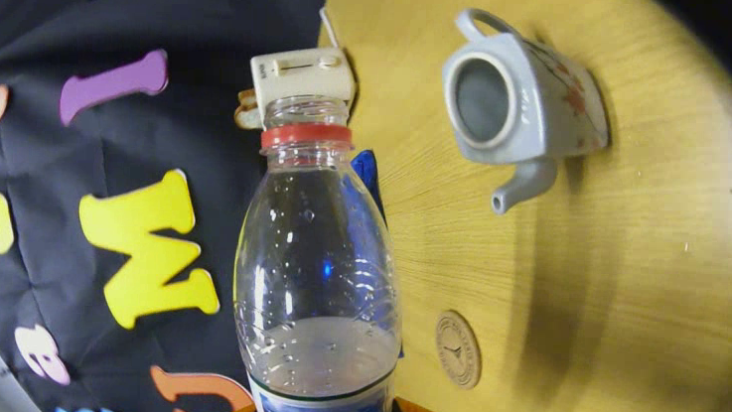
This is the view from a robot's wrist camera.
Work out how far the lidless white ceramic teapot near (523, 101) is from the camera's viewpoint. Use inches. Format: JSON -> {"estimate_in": 3.2}
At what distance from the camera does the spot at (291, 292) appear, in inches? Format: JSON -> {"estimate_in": 3.5}
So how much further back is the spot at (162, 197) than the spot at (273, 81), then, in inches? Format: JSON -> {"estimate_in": 6.2}
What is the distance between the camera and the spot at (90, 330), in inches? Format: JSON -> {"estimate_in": 18.9}
